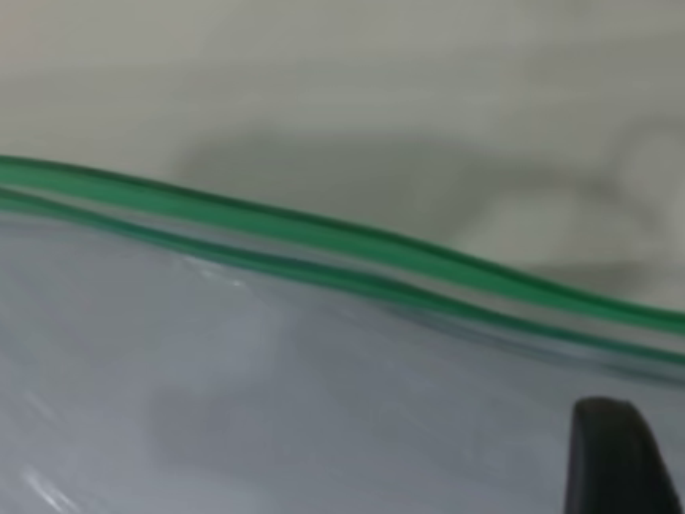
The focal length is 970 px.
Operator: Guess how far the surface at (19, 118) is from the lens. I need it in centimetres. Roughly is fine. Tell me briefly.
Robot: From where the picture was taken, the surface at (19, 118) is about 30cm away.
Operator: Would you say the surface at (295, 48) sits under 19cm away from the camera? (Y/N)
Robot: N
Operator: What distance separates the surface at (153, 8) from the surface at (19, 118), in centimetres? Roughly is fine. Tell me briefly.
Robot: Taking depth into account, the surface at (153, 8) and the surface at (19, 118) are 5cm apart.
